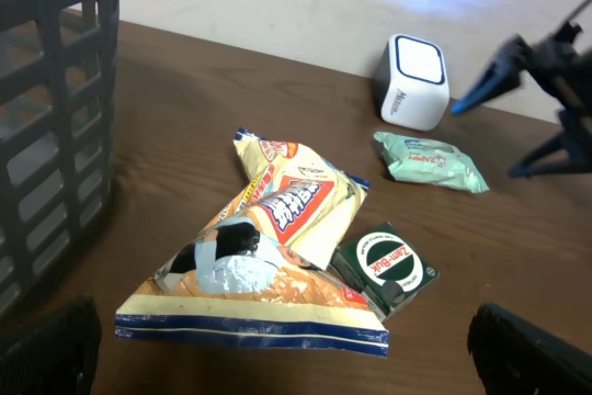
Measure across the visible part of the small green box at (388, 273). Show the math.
True size ≈ 6.1 cm
Opposite edges: (356, 239), (411, 298)
Apparent size = √((411 − 356)² + (298 − 239)²) = 81 px
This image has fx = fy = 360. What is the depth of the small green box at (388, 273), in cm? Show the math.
Depth = focal length × true size ÷ apparent size = 360 × 6.1 ÷ 81 = 27.1 cm
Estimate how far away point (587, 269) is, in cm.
37.7
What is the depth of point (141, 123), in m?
0.36
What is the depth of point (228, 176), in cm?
34.0
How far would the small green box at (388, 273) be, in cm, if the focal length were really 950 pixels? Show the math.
Depth = focal length × true size ÷ apparent size = 950 × 6.1 ÷ 81 = 71.5 cm
